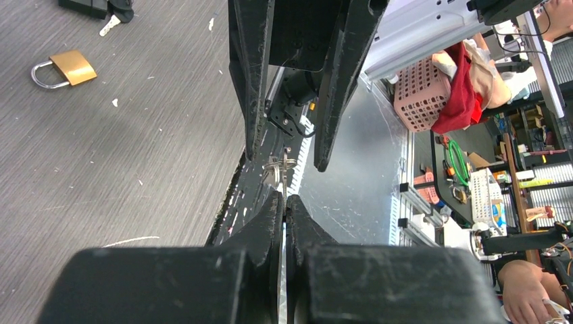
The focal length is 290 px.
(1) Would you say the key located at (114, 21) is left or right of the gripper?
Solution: left
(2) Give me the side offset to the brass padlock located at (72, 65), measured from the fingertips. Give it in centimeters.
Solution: left 24.3
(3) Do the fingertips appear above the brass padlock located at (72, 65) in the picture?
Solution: no
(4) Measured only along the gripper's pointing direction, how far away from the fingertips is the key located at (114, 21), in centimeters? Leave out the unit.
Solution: 31.4
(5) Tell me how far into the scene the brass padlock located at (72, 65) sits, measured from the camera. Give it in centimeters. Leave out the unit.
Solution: 33.2
